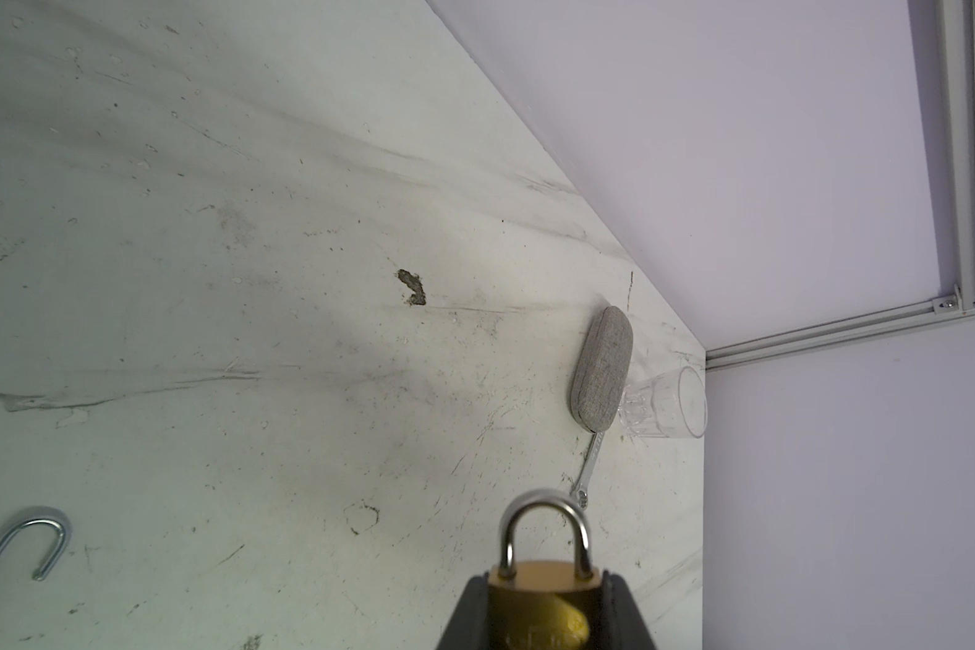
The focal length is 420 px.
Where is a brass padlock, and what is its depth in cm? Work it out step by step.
Pixel: (543, 596)
Endpoints: (489, 595), (600, 595)
Span in the image = 600 - 489 = 111 px
Actual span ≈ 2.2 cm
Distance from the camera = focal length · actual span / span in the image = 420 · 2.2 / 111 = 8.3 cm
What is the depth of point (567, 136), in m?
0.53
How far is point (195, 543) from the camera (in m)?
0.22
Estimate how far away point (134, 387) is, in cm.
21.3
